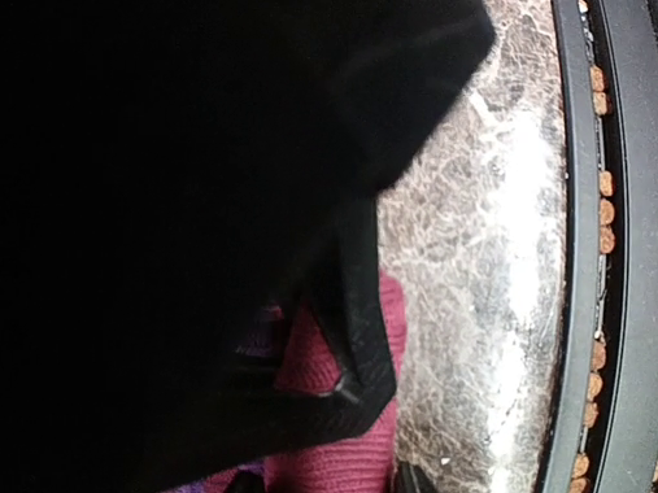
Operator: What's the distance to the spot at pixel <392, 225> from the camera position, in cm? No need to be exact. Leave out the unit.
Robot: 12
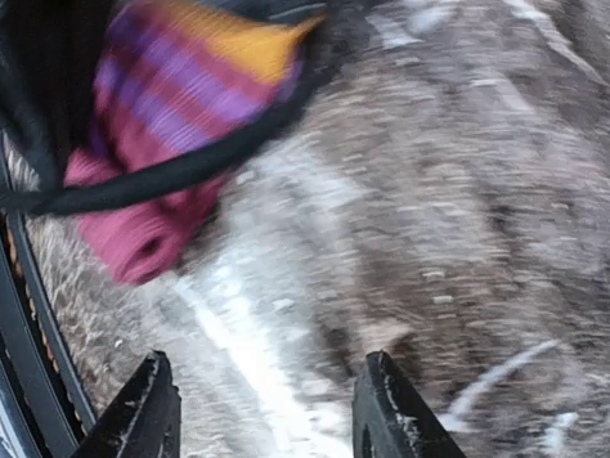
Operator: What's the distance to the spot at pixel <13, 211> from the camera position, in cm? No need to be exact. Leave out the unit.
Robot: 17
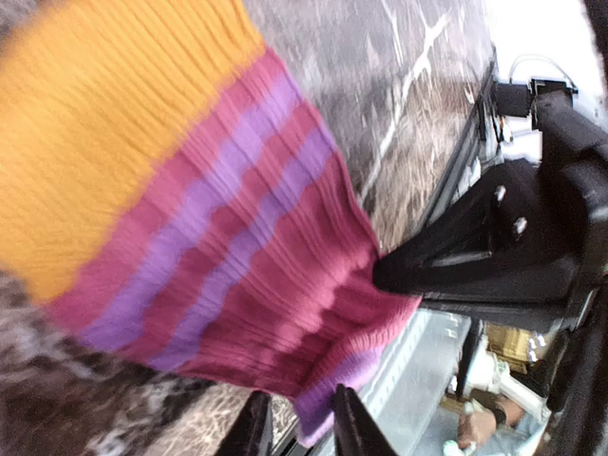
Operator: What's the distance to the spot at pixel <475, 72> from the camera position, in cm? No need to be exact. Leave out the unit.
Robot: 35
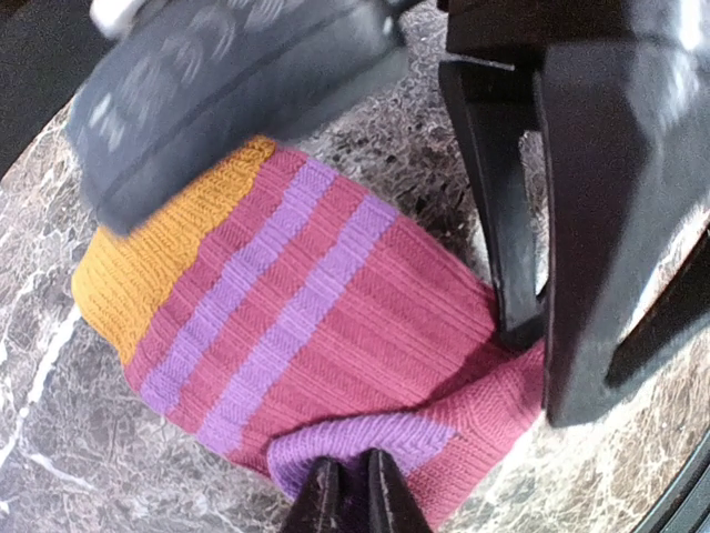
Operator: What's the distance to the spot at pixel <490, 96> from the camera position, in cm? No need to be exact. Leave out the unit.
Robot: 7
